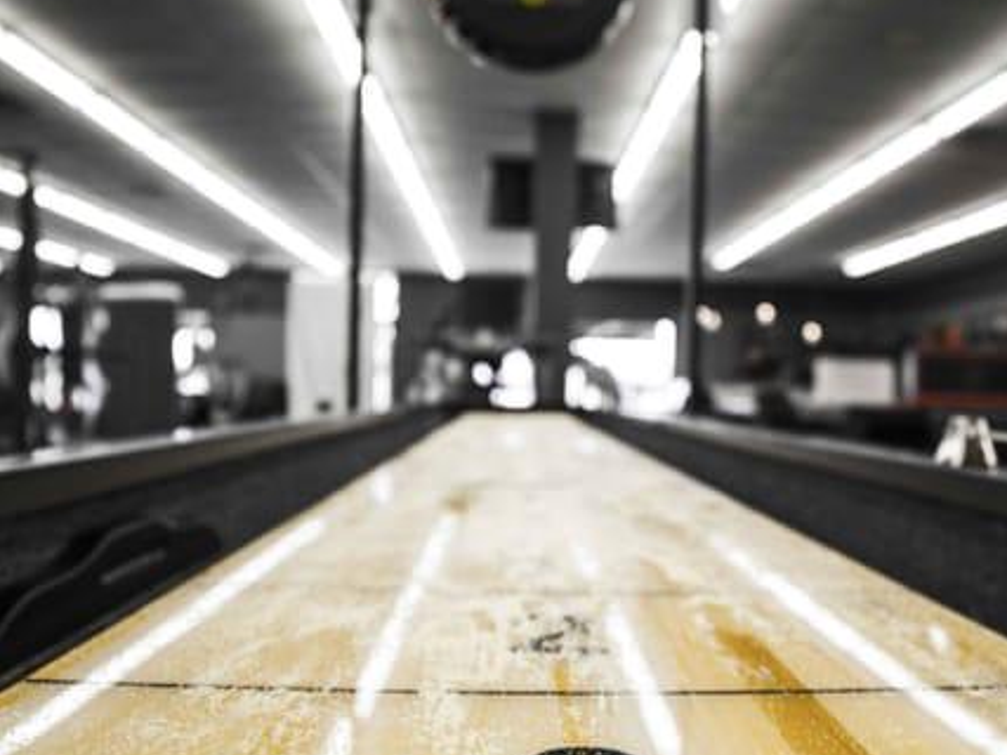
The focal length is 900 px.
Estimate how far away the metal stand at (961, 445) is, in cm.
149.7
